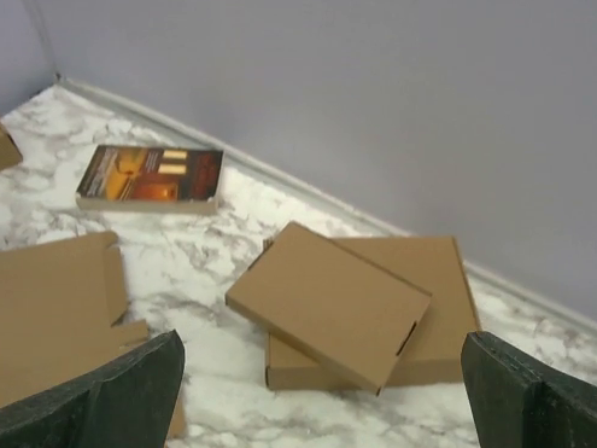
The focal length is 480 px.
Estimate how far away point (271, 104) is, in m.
0.69
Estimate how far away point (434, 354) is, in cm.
54.5
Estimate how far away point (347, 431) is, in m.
0.56
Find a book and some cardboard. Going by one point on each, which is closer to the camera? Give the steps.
Book: pixel (144, 179), depth ≈ 71.2 cm
Cardboard: pixel (339, 308), depth ≈ 53.7 cm
Comparison: 53.7 < 71.2
Answer: cardboard
